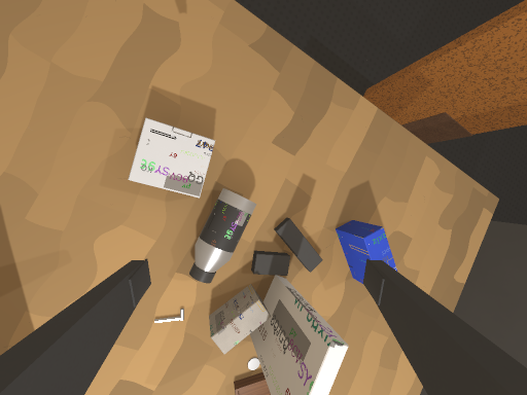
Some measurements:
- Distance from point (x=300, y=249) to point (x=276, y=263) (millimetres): 41 mm
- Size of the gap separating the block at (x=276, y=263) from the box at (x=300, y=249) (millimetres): 8 mm
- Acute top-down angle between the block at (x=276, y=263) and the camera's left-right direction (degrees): 9 degrees
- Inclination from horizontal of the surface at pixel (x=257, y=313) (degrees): 0 degrees
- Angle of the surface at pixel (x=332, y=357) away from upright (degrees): 89 degrees
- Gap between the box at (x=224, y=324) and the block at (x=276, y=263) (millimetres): 20 mm
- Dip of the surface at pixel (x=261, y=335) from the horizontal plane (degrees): 90 degrees
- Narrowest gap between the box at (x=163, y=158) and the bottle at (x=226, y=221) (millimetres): 21 mm
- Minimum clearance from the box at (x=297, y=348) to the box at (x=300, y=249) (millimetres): 33 mm
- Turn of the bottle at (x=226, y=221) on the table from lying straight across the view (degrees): 63 degrees
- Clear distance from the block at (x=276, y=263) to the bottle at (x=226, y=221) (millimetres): 33 mm
